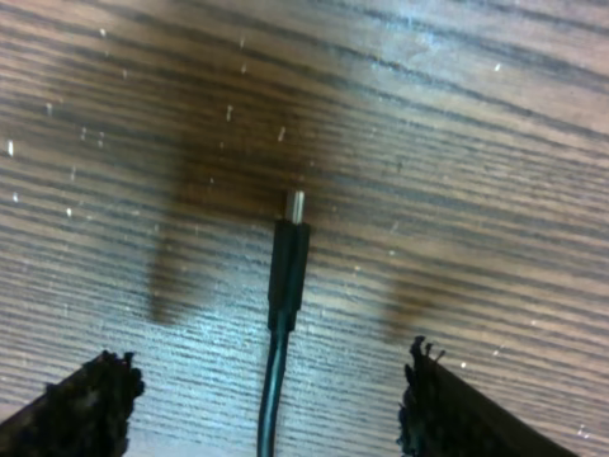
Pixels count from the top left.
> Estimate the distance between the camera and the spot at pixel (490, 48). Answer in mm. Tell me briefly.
92 millimetres or so.
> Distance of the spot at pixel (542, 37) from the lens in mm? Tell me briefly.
92 millimetres from the camera.
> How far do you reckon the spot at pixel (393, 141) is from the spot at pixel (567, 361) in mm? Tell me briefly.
Around 80 millimetres.
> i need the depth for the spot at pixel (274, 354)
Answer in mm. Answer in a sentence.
It's about 109 millimetres away.
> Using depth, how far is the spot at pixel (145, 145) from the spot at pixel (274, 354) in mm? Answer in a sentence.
They're about 63 millimetres apart.
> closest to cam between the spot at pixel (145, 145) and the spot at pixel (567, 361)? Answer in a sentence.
The spot at pixel (145, 145) is closer.
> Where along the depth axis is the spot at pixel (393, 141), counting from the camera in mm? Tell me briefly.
Estimated at 98 millimetres.
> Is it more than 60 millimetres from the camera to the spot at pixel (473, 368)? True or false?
true
